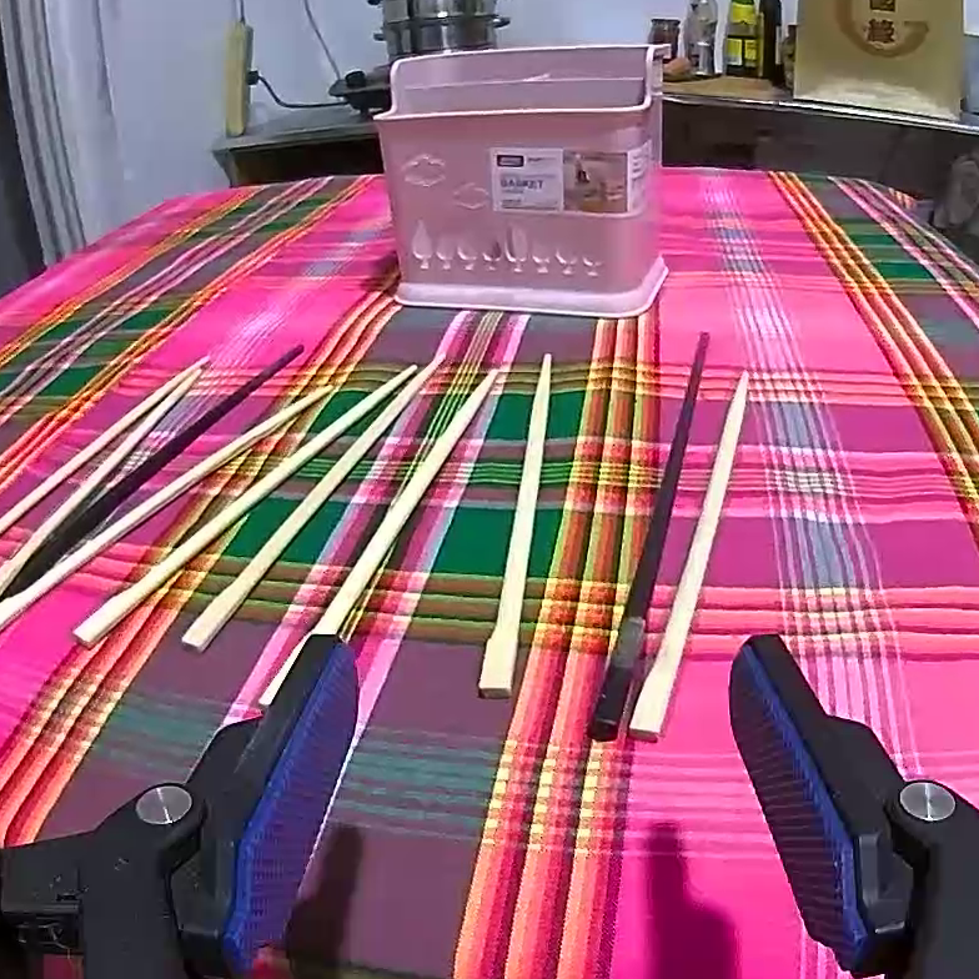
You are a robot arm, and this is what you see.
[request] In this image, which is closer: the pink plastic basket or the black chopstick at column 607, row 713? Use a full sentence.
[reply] Between the black chopstick at column 607, row 713 and the pink plastic basket, the nearer to the camera turns out to be the black chopstick.
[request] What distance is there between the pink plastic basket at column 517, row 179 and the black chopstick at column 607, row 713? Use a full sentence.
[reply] The distance separating the pink plastic basket at column 517, row 179 and the black chopstick at column 607, row 713 is roughly 28.0 cm.
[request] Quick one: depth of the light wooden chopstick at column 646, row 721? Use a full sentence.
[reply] From where the picture was taken, the light wooden chopstick at column 646, row 721 is about 17.9 cm away.
